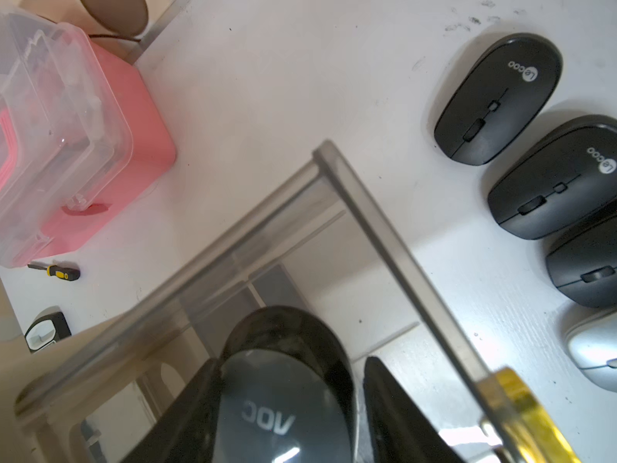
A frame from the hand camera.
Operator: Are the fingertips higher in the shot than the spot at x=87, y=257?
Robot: No.
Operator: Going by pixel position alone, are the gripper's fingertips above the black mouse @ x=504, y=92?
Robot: No.
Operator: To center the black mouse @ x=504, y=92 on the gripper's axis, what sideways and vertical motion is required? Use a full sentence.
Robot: It's 160 mm right and 86 mm up.
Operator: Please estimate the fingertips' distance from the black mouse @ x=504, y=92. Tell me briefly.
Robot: Distance from the fingertips to the black mouse @ x=504, y=92: 238 mm.
